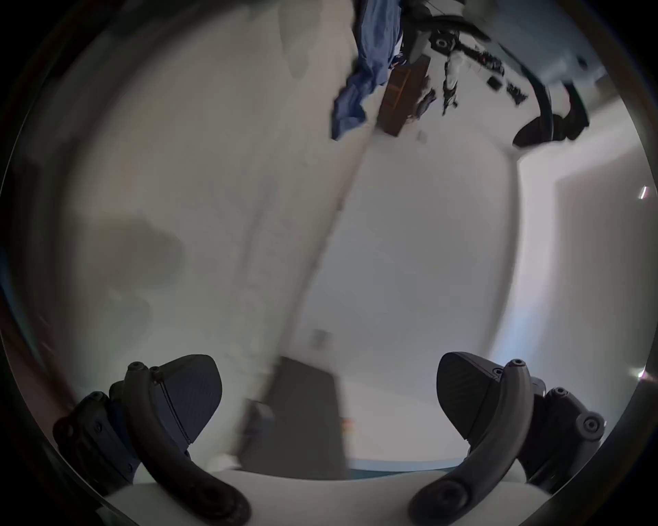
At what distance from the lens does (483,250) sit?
1.27 metres

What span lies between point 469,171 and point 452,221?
22.97 inches

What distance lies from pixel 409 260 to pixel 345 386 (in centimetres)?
100.8

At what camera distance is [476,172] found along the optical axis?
131.7 centimetres

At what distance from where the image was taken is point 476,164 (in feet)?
4.34

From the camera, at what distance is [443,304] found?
1243 millimetres

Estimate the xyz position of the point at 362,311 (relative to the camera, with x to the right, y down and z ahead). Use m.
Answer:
(0.224, 0.319, 1.255)

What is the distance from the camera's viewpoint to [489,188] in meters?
1.31

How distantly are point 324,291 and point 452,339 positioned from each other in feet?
3.46

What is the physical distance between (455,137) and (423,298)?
60.80 inches

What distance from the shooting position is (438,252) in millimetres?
1273

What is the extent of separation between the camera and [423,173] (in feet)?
4.33

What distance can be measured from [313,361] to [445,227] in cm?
137.1

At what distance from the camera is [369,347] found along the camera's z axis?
4.055ft

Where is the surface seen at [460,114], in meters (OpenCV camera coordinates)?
(1.380, -1.562, 1.325)

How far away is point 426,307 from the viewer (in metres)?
1.24

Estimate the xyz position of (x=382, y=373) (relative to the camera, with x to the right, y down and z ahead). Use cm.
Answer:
(38.7, 79.2, 121.8)

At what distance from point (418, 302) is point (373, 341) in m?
0.41
